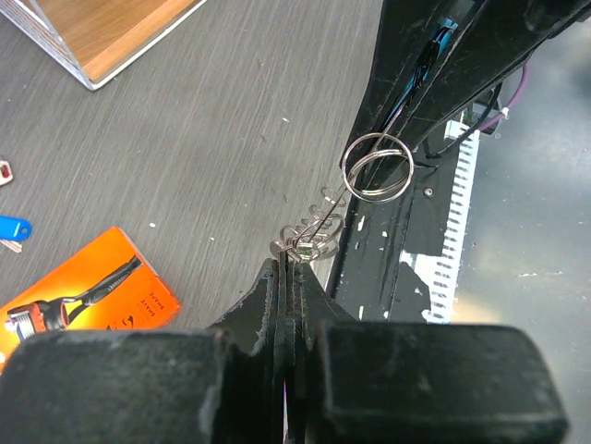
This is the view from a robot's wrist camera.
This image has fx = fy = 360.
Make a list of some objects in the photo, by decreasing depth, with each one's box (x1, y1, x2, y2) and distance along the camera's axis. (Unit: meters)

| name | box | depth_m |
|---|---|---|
| wooden tray | [0, 0, 206, 90] | 0.389 |
| red and white object | [0, 160, 14, 187] | 0.356 |
| blue plastic object | [0, 216, 32, 241] | 0.343 |
| orange box | [0, 228, 180, 373] | 0.330 |

